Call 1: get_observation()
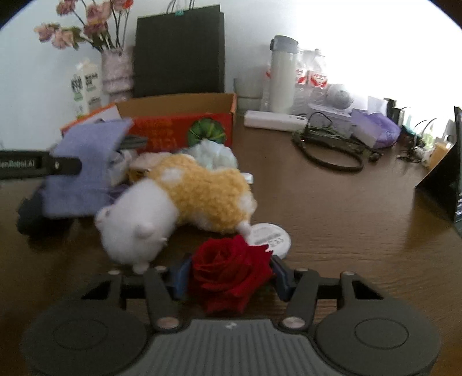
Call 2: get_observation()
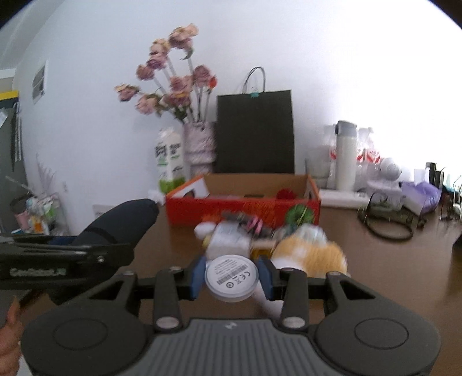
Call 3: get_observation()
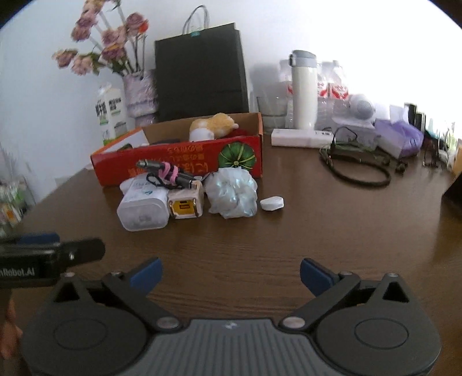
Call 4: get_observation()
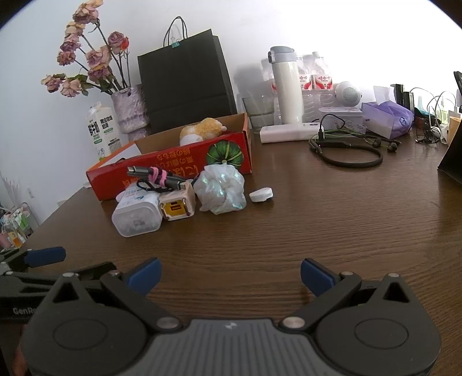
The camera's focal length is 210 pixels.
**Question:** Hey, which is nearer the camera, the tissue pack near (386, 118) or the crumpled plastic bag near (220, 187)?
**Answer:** The crumpled plastic bag

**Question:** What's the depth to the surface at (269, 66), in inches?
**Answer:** 21.5 inches

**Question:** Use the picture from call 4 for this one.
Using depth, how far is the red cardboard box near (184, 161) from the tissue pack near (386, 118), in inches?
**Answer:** 17.8 inches

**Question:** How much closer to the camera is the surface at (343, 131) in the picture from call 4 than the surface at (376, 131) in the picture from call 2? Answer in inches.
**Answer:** 7.0 inches

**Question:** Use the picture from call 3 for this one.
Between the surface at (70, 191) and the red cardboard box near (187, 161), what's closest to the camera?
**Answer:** The red cardboard box near (187, 161)

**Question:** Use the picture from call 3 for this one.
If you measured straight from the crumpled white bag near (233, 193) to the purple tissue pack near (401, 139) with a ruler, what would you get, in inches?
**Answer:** 17.0 inches

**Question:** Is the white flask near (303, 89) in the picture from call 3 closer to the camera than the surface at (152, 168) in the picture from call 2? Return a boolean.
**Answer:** True

